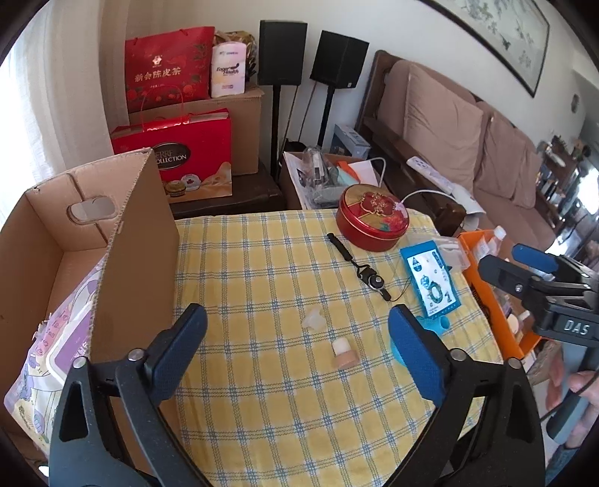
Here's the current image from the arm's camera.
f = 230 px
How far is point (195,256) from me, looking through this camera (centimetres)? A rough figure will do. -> It's roughly 29 centimetres from the lens.
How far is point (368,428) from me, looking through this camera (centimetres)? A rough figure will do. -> It's roughly 18 centimetres from the lens.
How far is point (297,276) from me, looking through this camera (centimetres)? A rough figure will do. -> It's roughly 30 centimetres from the lens.
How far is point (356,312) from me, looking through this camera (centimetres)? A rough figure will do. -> It's roughly 27 centimetres from the lens.
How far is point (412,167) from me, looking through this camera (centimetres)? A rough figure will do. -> It's roughly 61 centimetres from the lens.
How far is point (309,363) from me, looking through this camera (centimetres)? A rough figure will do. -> It's roughly 22 centimetres from the lens.
